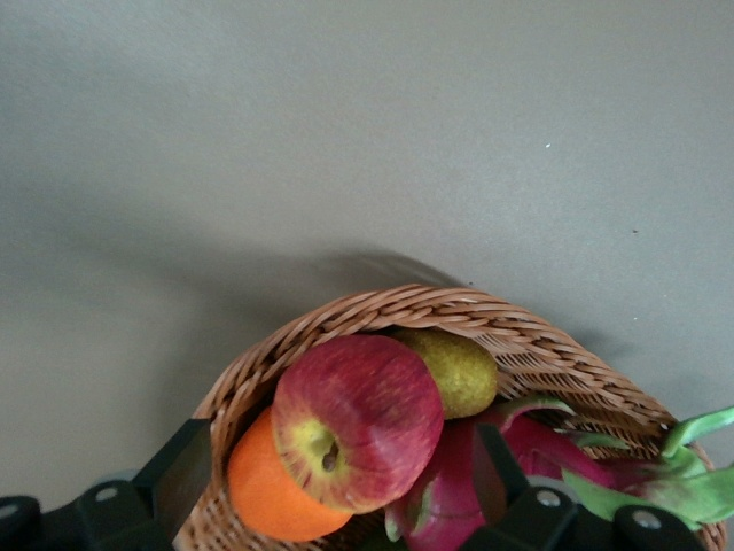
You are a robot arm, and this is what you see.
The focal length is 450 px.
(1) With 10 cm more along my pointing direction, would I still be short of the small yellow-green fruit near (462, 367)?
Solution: No.
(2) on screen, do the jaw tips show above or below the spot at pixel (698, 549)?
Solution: In the 2D image, the jaw tips are above the spot at pixel (698, 549).
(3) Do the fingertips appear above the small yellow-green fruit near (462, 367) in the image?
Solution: No.
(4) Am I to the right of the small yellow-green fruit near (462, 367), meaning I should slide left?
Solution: No.
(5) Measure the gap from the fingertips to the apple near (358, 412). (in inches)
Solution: 0.6 in in a straight line.
